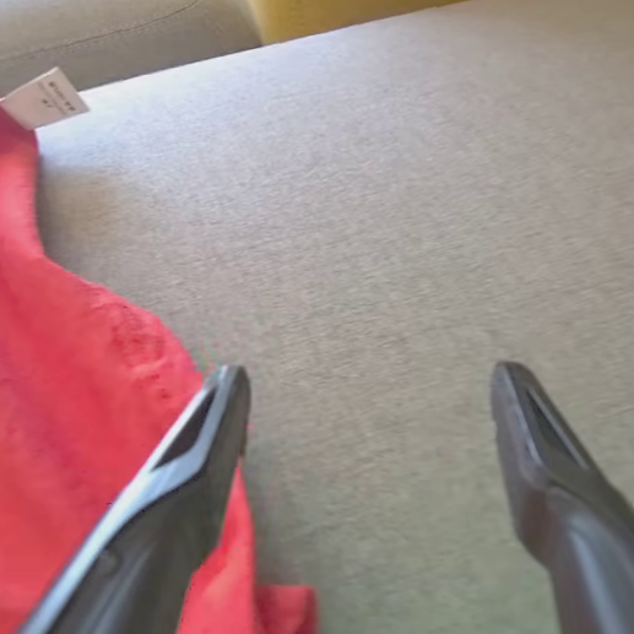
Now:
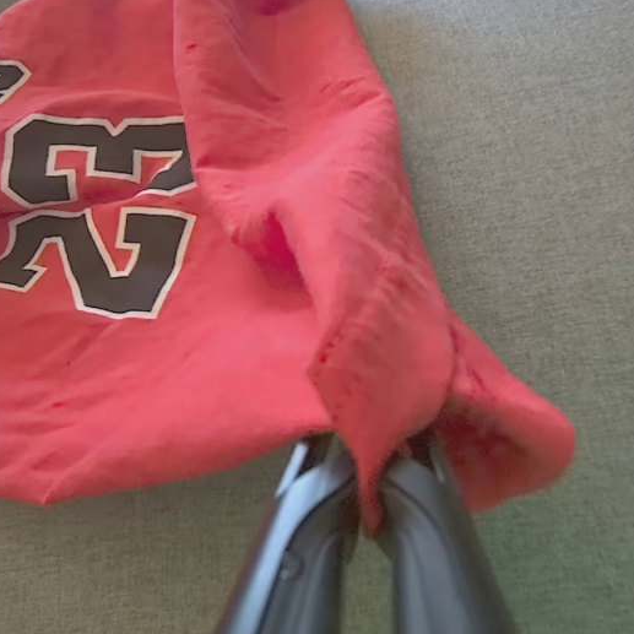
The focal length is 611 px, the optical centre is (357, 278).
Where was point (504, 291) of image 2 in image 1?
hidden
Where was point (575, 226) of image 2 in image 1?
[257, 389]
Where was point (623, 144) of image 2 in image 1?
[305, 301]
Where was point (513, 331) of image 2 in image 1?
hidden
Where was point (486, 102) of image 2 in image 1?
[179, 269]
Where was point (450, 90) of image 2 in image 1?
[146, 259]
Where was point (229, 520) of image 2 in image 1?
out of view
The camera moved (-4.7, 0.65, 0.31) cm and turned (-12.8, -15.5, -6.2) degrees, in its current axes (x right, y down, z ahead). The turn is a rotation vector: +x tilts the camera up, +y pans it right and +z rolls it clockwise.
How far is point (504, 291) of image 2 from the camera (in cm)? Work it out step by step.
Same point in image 1: hidden, so can't triangulate
Depth by eye ≈ 18.0 cm
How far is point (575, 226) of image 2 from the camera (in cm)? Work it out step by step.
Same point in image 1: (257, 389)
Lens distortion: small
Corrected for the turn = (257, 389) rotated by (12.8, 15.5, 6.2) degrees = (420, 248)
Disparity in x = 420 - 575 = -155 px
Pixels from centre = 420 - 357 = 63 px
Depth = (focal length * move right - pixels from centre * move ahead) / disparity = (611 * (-4.7) - 63 * 0.31) / (-155) = (-2871.7 - 19.53) / (-155) = -2891.23 / (-155) = 18.7 cm
